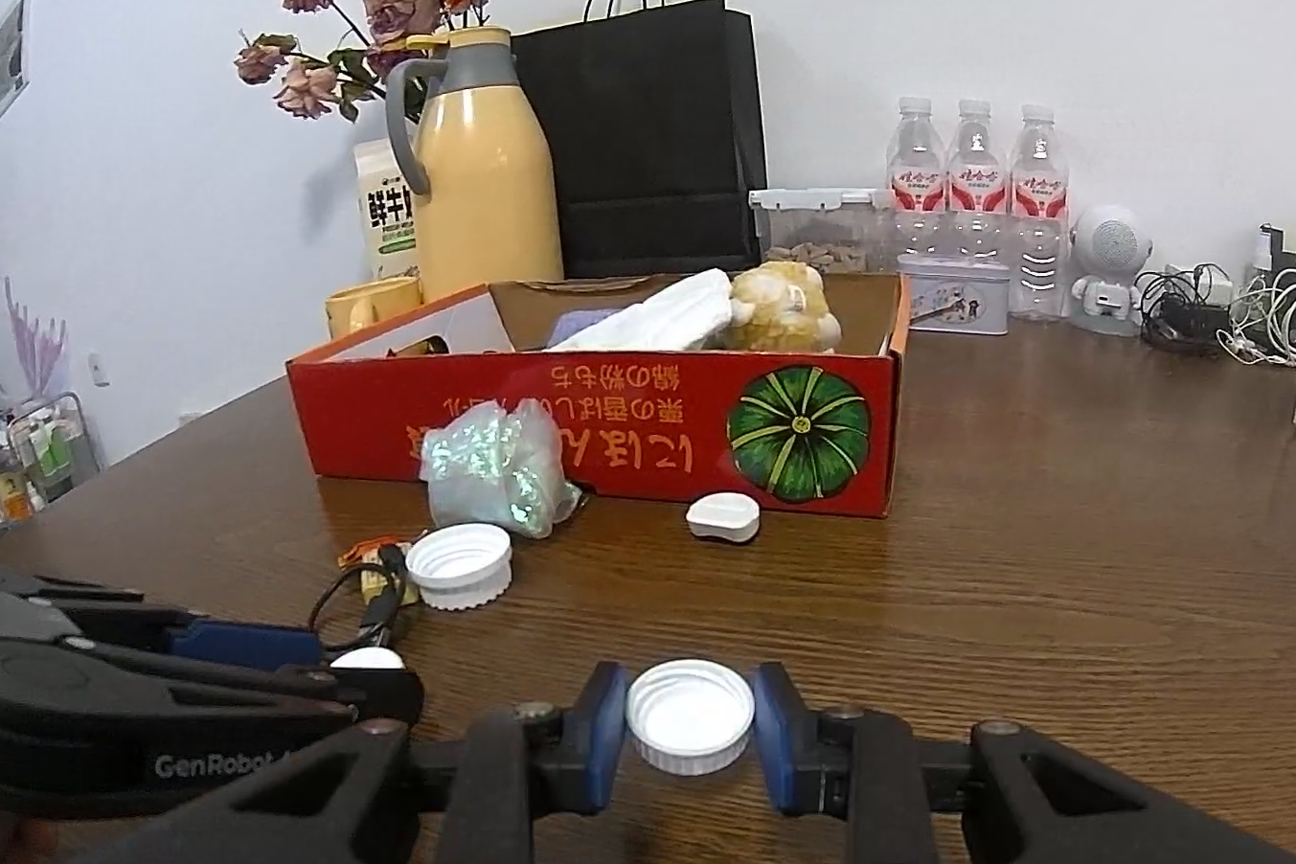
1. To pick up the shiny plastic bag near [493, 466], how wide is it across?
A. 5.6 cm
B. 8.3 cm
A.
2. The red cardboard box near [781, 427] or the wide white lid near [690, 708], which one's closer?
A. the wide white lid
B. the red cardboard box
A.
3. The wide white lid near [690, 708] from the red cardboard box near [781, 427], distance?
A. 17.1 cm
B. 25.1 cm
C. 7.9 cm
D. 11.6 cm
A.
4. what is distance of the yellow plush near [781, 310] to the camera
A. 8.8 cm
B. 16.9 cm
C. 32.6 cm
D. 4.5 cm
C.
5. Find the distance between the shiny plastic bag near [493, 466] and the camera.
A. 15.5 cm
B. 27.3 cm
B.
